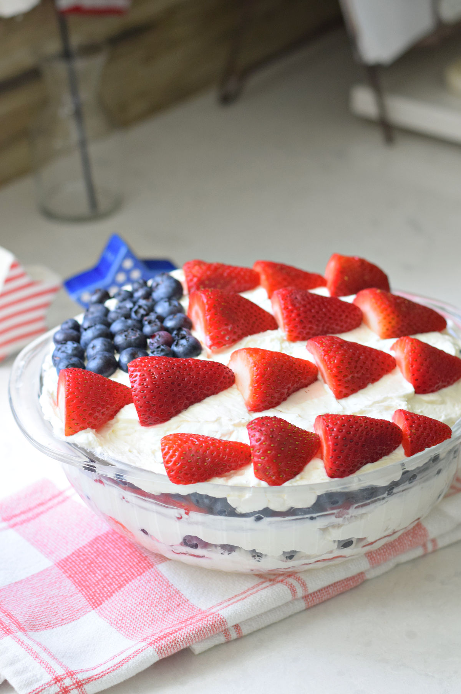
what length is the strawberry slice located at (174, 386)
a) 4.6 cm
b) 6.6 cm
a) 4.6 cm
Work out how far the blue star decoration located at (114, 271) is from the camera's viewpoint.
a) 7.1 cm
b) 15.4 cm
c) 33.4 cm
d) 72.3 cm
d) 72.3 cm
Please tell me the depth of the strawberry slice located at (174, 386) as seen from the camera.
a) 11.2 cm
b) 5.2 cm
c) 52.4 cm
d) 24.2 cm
c) 52.4 cm
